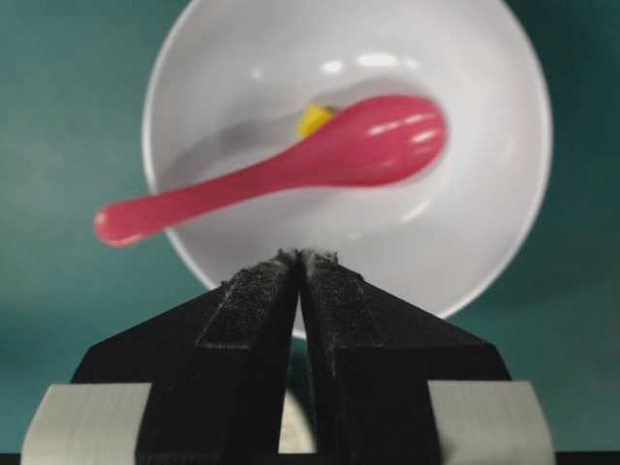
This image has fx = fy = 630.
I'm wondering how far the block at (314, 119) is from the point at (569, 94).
0.114 meters.
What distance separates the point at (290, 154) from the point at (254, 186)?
0.023 meters.
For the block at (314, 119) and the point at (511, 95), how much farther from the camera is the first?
0.049 meters.
